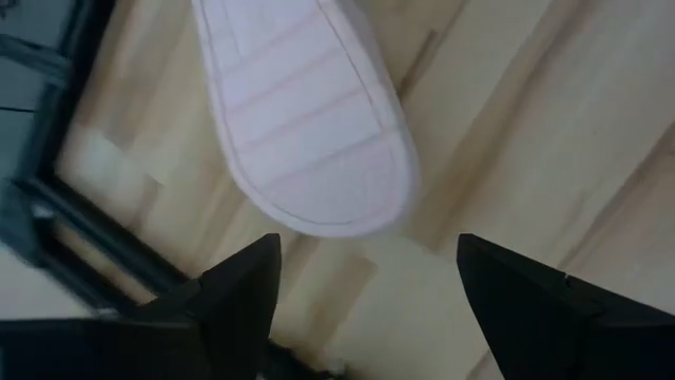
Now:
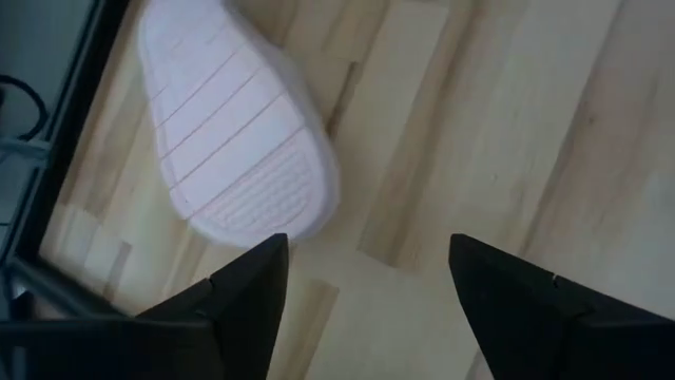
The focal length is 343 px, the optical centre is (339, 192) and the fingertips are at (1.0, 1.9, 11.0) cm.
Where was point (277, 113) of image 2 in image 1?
[367, 104]
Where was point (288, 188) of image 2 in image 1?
[367, 185]
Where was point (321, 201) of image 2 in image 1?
[399, 205]
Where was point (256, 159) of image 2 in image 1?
[336, 147]
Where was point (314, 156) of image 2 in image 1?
[402, 159]
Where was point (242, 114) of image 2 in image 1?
[323, 94]
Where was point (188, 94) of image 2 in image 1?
[253, 49]
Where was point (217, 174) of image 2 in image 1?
[286, 154]
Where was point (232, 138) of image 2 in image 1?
[309, 116]
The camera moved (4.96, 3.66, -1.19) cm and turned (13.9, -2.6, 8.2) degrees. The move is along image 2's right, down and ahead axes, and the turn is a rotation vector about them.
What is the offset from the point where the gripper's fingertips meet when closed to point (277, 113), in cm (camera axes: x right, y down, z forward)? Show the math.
Match in image 1: (367, 104)
Lens distortion: small
Corrected for the turn = (367, 104) rotated by (-13.9, 2.6, -8.2) degrees = (375, 185)
Shift in x = 375 - 277 = 98 px
Pixels from centre = 375 - 339 = 36 px
Depth = (focal length × move right - pixels from centre × move ahead) / shift = (343 × 4.96 - 36 × (-1.19)) / 98 = (1701.28 - (-42.84)) / 98 = 1744.12 / 98 = 17.8 cm
Right of the camera = (x - centre x) × depth / focal length = (277 - 339) × 17.8 / 343 = -3.2 cm
Down from the camera = (y - centre y) × depth / focal length = (113 - 192) × 17.8 / 343 = -4.1 cm
From the fingertips = (right, down, depth) - fingertips = (-3.2, -4.1, 17.8) - (1.0, 1.9, 11.0) = (-4.2, -6.0, 6.8) cm
If I closed now, would that point be between the fingertips? no
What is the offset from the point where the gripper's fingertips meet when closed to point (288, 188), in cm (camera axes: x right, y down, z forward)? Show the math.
Match in image 1: (367, 185)
Lens distortion: small
Corrected for the turn = (367, 185) rotated by (-13.9, 2.6, -8.2) degrees = (388, 264)
Shift in x = 388 - 288 = 100 px
Pixels from centre = 388 - 339 = 49 px
Depth = (focal length × move right - pixels from centre × move ahead) / shift = (343 × 4.96 - 49 × (-1.19)) / 100 = (1701.28 - (-58.31)) / 100 = 1759.59 / 100 = 17.6 cm
Right of the camera = (x - centre x) × depth / focal length = (288 - 339) × 17.6 / 343 = -2.6 cm
Down from the camera = (y - centre y) × depth / focal length = (188 - 192) × 17.6 / 343 = -0.2 cm
From the fingertips = (right, down, depth) - fingertips = (-2.6, -0.2, 17.6) - (1.0, 1.9, 11.0) = (-3.6, -2.1, 6.6) cm
If I closed now, would that point be between the fingertips? no
